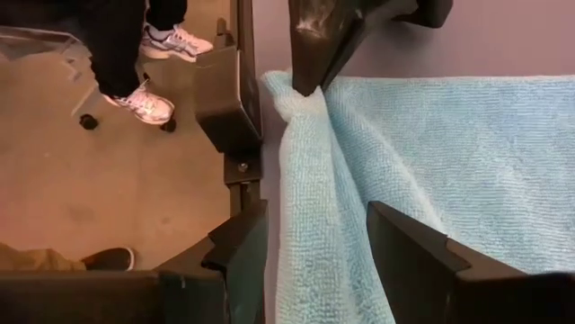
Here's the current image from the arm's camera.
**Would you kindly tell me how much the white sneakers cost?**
Can't tell from the photo

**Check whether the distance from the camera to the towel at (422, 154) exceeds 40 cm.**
no

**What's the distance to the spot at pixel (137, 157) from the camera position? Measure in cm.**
about 104.4 cm

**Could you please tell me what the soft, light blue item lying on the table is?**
A cloth, likely a towel

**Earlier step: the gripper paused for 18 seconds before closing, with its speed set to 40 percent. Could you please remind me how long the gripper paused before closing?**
The gripper paused for 18 seconds before closing.

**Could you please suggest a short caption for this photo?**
Robot gripper handling a light blue cloth

